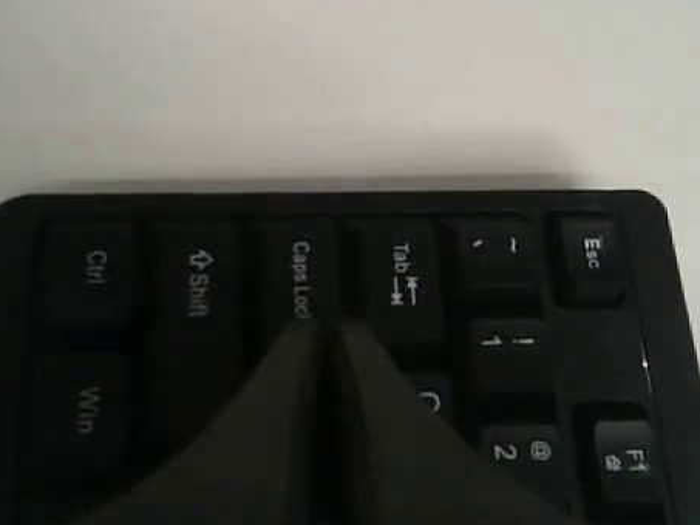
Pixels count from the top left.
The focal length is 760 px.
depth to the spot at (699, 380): 15.0 cm
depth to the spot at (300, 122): 16.8 cm
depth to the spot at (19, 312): 13.5 cm
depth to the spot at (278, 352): 10.3 cm
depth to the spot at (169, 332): 13.5 cm
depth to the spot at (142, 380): 13.3 cm
